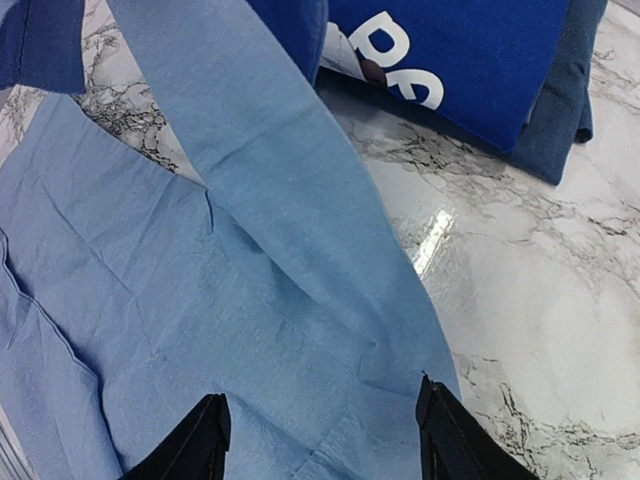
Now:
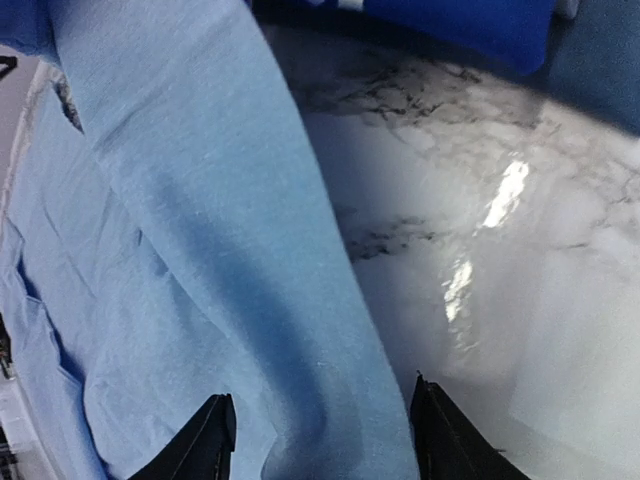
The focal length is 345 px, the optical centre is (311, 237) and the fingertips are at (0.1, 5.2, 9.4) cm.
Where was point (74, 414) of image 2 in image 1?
[92, 406]
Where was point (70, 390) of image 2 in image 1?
[88, 382]
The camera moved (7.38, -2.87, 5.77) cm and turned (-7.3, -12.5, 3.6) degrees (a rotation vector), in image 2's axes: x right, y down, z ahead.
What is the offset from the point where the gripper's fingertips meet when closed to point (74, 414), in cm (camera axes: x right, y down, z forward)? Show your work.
Same point in image 1: (92, 406)
Lens distortion: too large to triangulate
Depth ≈ 20.6 cm
Right of the camera ≈ -19.1 cm
Down from the camera ≈ 14.2 cm
From the fingertips = (right, down, depth) − fingertips = (-19.1, 14.2, 20.6) − (0.1, 5.2, 9.4) = (-19.2, 9.0, 11.2) cm
If I closed now, would that point be between the fingertips? no
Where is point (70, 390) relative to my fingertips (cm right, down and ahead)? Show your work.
Same point in image 1: (88, 382)
Lens distortion: too large to triangulate
Depth ≈ 21.1 cm
Right of the camera ≈ -19.4 cm
Down from the camera ≈ 12.3 cm
From the fingertips = (right, down, depth) − fingertips = (-19.4, 12.3, 21.1) − (0.1, 5.2, 9.4) = (-19.5, 7.1, 11.7) cm
If I closed now, would that point be between the fingertips? no
